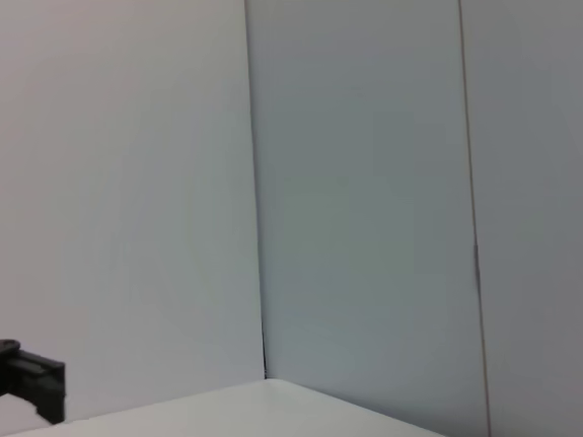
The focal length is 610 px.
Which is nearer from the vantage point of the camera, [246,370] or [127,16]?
[127,16]

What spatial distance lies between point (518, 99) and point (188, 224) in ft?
1.545

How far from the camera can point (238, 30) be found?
2.974ft

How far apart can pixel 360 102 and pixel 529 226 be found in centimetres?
26.1

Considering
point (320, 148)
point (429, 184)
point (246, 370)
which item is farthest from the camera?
point (246, 370)

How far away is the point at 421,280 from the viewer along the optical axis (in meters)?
0.697

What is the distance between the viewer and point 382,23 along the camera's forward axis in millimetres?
713

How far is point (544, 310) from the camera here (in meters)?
0.581

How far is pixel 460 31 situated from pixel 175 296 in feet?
1.641

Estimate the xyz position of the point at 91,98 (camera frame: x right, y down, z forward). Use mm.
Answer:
(-255, -153, 790)

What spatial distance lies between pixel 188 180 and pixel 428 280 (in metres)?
0.368

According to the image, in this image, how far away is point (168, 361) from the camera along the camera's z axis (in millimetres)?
848

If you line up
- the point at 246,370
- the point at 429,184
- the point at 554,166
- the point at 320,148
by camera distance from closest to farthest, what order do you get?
the point at 554,166 < the point at 429,184 < the point at 320,148 < the point at 246,370

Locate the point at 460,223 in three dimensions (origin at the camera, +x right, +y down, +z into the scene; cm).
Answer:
(17.9, 0.5, 65.0)

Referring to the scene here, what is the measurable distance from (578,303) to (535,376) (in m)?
0.087

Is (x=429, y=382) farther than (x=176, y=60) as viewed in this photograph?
No

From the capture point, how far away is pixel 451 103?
2.128 feet

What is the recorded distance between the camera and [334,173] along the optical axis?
0.794m

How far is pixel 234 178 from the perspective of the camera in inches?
35.72

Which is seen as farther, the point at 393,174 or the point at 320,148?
the point at 320,148

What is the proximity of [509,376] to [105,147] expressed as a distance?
1.813 feet

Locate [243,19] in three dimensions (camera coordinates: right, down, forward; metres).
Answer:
(-0.070, -0.292, 0.912)

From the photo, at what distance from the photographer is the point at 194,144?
87.0 centimetres
